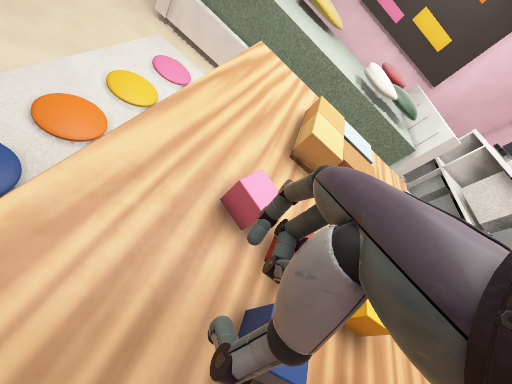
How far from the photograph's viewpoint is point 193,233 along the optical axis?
0.28m

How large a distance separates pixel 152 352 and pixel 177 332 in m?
0.03

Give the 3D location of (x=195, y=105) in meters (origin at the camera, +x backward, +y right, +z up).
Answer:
(-0.398, -0.105, 0.151)

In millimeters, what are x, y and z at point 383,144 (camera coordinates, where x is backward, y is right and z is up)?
(-2091, 1167, 435)

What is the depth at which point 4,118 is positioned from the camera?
0.89m

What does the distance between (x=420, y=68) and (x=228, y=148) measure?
357.2 cm

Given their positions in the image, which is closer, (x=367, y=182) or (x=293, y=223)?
(x=367, y=182)

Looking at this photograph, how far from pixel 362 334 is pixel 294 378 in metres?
0.20

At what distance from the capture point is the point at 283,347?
0.10 meters

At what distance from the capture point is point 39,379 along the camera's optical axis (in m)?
0.16

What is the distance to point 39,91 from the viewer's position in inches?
40.04

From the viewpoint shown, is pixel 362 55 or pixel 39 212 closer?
pixel 39 212

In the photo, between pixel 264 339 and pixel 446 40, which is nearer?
pixel 264 339

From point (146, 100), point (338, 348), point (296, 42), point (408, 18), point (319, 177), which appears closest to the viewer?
point (319, 177)

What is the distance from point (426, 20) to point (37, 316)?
12.375ft

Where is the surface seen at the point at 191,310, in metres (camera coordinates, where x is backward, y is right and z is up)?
(-0.234, -0.066, -0.121)

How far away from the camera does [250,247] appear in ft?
1.04

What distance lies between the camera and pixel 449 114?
3125 mm

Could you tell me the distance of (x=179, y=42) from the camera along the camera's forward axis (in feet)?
6.28

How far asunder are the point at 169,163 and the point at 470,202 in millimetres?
2305

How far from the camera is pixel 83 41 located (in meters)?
1.32

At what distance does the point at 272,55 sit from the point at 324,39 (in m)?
1.73

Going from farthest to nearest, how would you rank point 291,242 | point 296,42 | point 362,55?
point 362,55, point 296,42, point 291,242
